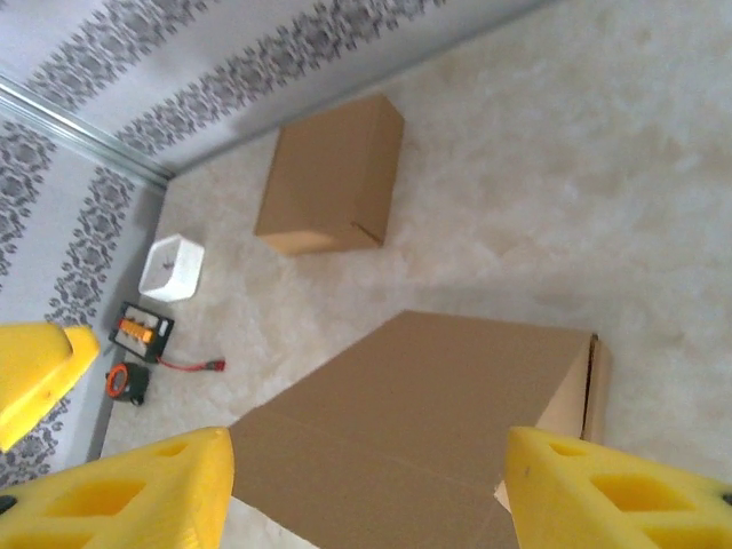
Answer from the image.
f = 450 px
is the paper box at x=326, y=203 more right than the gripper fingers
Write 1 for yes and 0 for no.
0
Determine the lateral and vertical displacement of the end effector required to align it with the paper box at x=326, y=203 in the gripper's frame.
left: 4.0cm and down: 5.8cm
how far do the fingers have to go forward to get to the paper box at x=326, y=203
38.2cm
